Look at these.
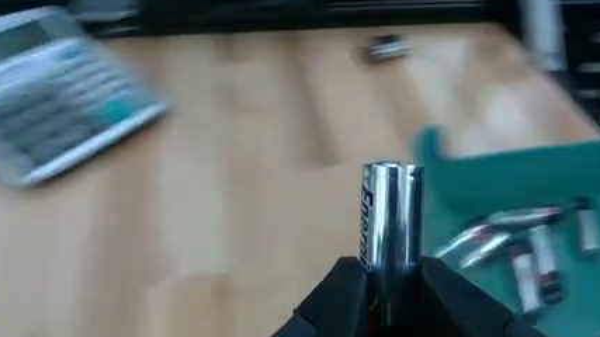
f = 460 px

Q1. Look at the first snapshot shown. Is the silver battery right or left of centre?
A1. right

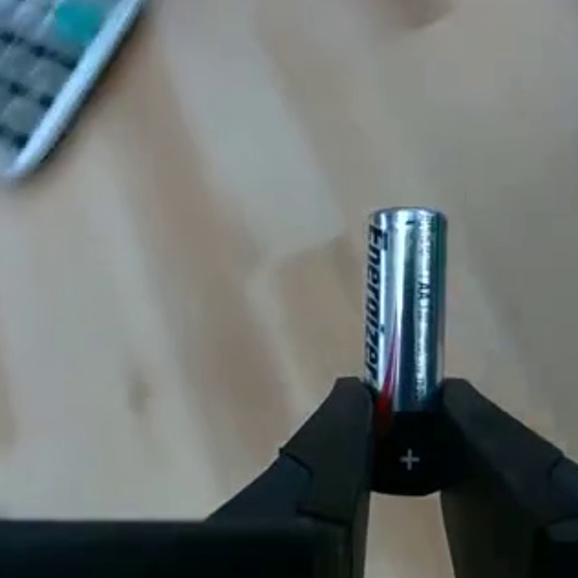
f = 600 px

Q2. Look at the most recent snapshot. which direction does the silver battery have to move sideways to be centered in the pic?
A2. left

